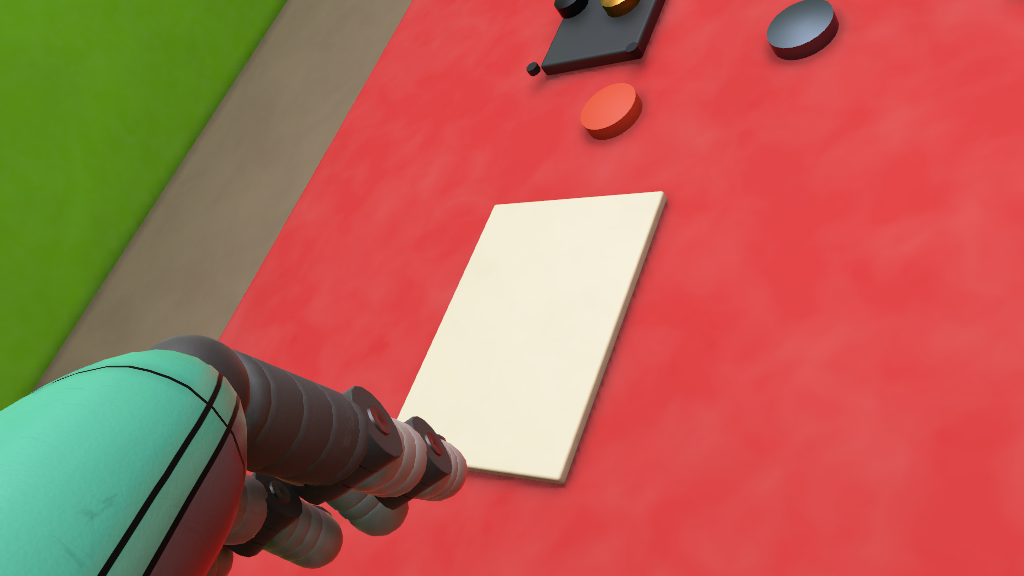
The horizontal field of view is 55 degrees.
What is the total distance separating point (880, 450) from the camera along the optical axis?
1.459ft

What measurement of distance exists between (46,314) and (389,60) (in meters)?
2.157

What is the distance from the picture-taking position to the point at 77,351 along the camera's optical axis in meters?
2.685

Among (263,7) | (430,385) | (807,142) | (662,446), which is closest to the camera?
(662,446)

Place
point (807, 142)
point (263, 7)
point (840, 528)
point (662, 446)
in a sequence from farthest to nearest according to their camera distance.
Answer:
1. point (263, 7)
2. point (807, 142)
3. point (662, 446)
4. point (840, 528)

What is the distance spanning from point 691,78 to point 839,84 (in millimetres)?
113

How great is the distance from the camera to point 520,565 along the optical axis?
516 mm

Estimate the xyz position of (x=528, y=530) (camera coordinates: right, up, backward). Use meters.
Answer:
(0.009, -0.131, -0.526)

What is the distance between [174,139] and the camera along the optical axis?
303.6cm

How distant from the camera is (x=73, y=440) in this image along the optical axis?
4.14 inches

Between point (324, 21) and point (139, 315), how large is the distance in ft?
3.650

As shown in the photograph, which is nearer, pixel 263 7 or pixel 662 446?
pixel 662 446

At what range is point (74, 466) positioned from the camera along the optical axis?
0.101 meters

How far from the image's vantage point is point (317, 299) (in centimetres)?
76.9

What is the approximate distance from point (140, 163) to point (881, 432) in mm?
2848

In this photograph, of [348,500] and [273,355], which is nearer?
[348,500]

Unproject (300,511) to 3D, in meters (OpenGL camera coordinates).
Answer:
(-0.047, -0.049, -0.214)

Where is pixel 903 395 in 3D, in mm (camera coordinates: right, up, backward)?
(182, -50, -454)

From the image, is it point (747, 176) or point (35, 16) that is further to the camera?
point (35, 16)

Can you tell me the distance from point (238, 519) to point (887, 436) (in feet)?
1.106

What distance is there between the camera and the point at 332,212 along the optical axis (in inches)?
32.88

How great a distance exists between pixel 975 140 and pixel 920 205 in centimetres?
4.7

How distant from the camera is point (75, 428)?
0.107 metres
